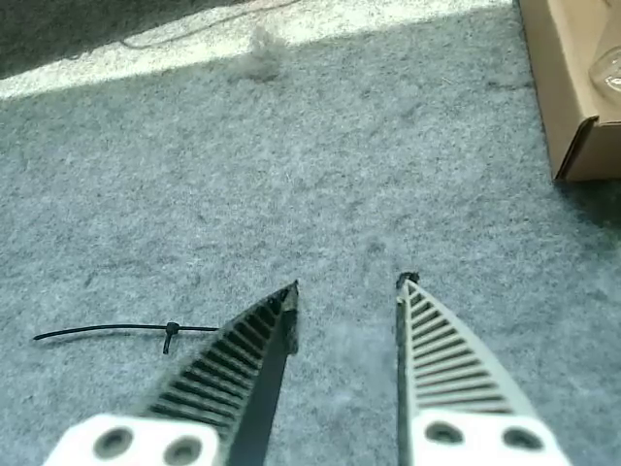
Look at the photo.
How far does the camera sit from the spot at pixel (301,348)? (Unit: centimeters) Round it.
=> 19 centimeters.
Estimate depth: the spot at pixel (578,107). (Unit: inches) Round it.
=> 6 inches.
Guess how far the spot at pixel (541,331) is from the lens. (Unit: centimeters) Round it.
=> 17 centimeters.
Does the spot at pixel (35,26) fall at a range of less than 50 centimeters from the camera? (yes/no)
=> Yes.
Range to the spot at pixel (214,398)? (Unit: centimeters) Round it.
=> 9 centimeters.
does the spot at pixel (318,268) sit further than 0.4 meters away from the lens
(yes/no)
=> No.
